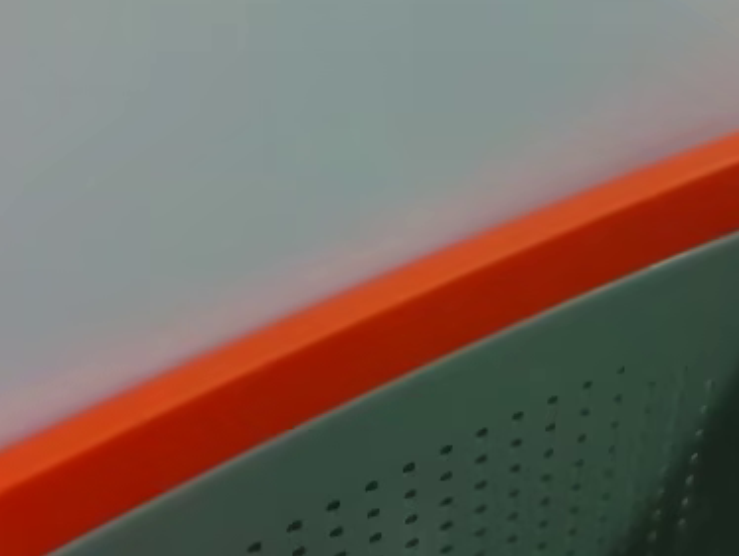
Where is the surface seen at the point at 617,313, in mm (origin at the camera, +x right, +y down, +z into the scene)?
(57, 8, 274)

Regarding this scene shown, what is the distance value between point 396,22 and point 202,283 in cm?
5.9

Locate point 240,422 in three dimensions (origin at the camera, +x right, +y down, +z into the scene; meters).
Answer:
(-0.025, 0.028, 0.232)

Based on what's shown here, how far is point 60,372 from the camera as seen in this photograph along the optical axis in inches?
8.61

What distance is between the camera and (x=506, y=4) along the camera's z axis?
0.227m

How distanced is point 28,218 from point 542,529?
171 millimetres

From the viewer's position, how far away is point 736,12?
0.262 meters

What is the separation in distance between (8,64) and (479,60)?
0.089m

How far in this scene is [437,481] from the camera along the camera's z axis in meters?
0.277

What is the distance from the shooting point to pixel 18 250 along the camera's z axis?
0.201 meters

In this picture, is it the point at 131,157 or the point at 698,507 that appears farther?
the point at 698,507

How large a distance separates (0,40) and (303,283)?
78 millimetres

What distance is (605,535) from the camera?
333mm

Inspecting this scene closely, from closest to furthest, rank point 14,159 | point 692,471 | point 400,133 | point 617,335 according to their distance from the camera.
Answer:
point 14,159 → point 400,133 → point 617,335 → point 692,471

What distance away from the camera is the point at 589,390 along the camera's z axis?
0.942 ft

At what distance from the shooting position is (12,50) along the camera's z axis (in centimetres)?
18.3

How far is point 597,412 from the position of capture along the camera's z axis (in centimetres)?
29.5

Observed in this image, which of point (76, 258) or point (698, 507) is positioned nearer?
point (76, 258)

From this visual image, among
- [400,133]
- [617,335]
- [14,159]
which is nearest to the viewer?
[14,159]

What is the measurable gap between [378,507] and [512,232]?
0.229 feet

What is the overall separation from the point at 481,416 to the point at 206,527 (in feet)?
0.222

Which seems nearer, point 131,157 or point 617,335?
point 131,157

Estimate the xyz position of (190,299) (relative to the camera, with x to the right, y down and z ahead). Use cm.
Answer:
(-3.3, 0.4, 22.5)
